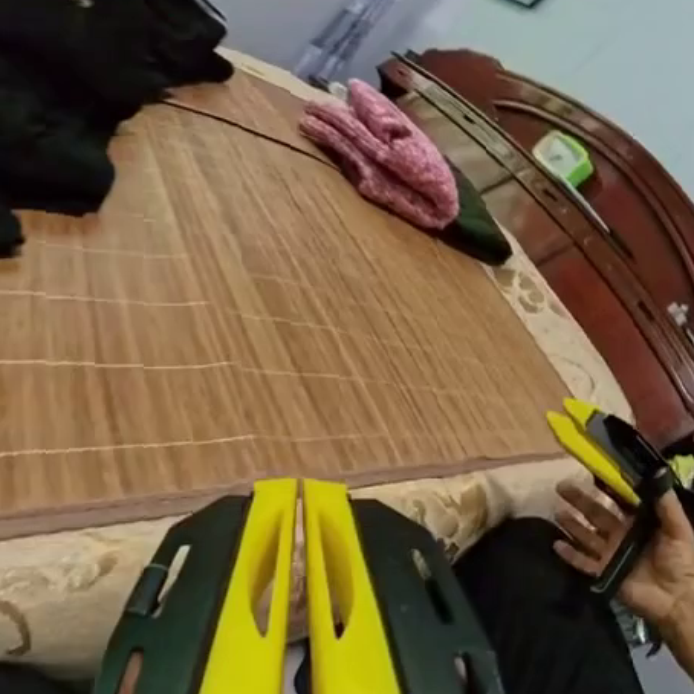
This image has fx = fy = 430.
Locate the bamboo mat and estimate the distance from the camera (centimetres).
(138,326), 30 cm
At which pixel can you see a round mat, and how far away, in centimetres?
Can't see any round mat
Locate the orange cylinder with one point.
Not in the image
